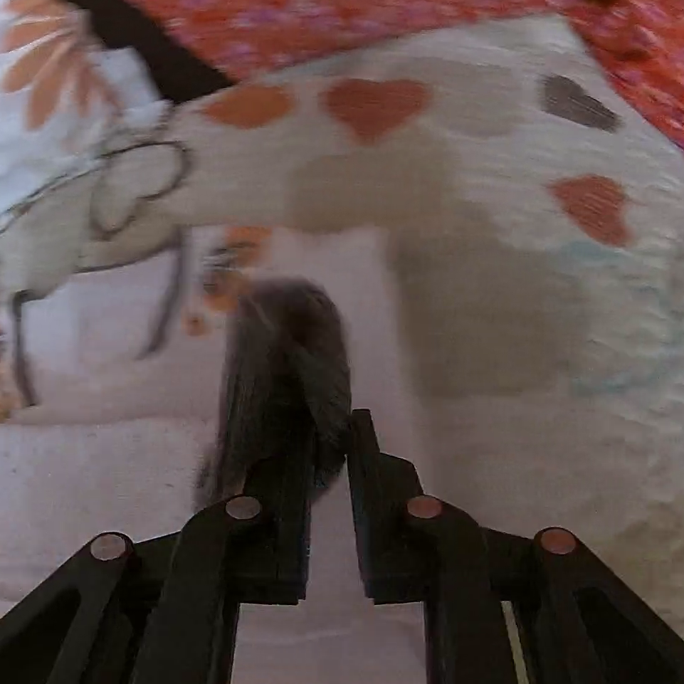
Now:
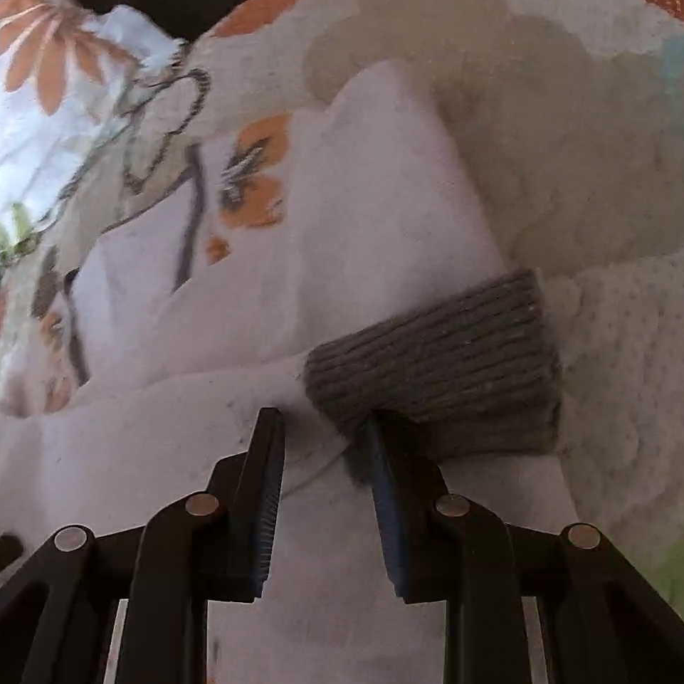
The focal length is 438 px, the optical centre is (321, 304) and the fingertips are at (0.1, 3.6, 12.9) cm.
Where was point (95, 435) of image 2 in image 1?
[53, 457]
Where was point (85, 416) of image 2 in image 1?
[46, 436]
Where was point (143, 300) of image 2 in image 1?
[112, 348]
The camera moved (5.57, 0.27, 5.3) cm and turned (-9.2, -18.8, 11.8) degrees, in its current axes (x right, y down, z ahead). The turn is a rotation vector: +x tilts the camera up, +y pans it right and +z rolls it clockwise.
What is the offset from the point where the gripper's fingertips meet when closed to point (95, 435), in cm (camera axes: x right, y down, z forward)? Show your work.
In image 1: (53, 457)
Lens distortion: large, but it has little effect on this depth
Corrected for the turn = (53, 457) rotated by (9.2, 18.8, -11.8) degrees = (252, 398)
Parallax in x = 252 - 95 = 157 px
Pixels from centre = 252 - 321 = -69 px
Depth = (focal length * move right - pixels from centre * move ahead) / parallax = (438 * 5.57 - (-69) * 5.3) / 157 = (2439.66 - (-365.7)) / 157 = 2805.36 / 157 = 17.9 cm
Right of the camera: about -10.6 cm
Down from the camera: about 6.2 cm
From the fingertips = (right, down, depth) - fingertips = (-10.6, 6.2, 17.9) - (0.1, 3.6, 12.9) = (-10.7, 2.6, 5.0) cm
Between the fingers? no
